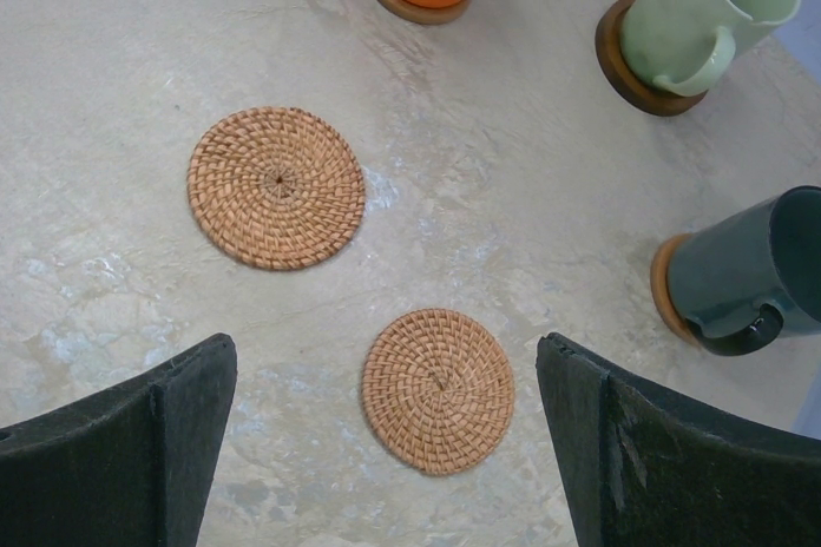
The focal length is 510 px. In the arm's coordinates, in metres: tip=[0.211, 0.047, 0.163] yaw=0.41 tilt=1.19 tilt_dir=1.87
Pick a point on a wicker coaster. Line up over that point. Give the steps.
Wicker coaster: pixel (276, 183)
Going straight down, the gripper lands at: (323, 389)
Offset right in the picture ≈ -0.034 m
Offset up in the picture ≈ 0.124 m
Picture right, in the arm's axes = (cos(yaw), sin(yaw)) = (cos(0.41), sin(0.41)) = (0.917, 0.399)
Picture up, in the arm's axes = (-sin(yaw), cos(yaw)) = (-0.399, 0.917)
Move = offset right * picture right + offset up * picture up = -0.034 * (0.917, 0.399) + 0.124 * (-0.399, 0.917) = (-0.081, 0.100) m
New position = tip + move = (0.211, 0.047) + (-0.081, 0.100) = (0.130, 0.147) m
Distance to move = sqrt((-0.081)^2 + 0.100^2) = 0.129 m
Lined up before the move (within 0.02 m)? 0.129 >= 0.02, so no
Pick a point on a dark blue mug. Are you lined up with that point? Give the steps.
Dark blue mug: pixel (776, 271)
Going straight down, the gripper lands at: (323, 389)
Offset right in the picture ≈ 0.245 m
Offset up in the picture ≈ 0.062 m
Picture right, in the arm's axes = (cos(yaw), sin(yaw)) = (cos(0.41), sin(0.41)) = (0.917, 0.399)
Picture up, in the arm's axes = (-sin(yaw), cos(yaw)) = (-0.399, 0.917)
Move = offset right * picture right + offset up * picture up = 0.245 * (0.917, 0.399) + 0.062 * (-0.399, 0.917) = (0.200, 0.155) m
New position = tip + move = (0.211, 0.047) + (0.200, 0.155) = (0.411, 0.202) m
Distance to move = sqrt(0.200^2 + 0.155^2) = 0.253 m
Lined up (within 0.02 m)? 0.253 >= 0.02, so no
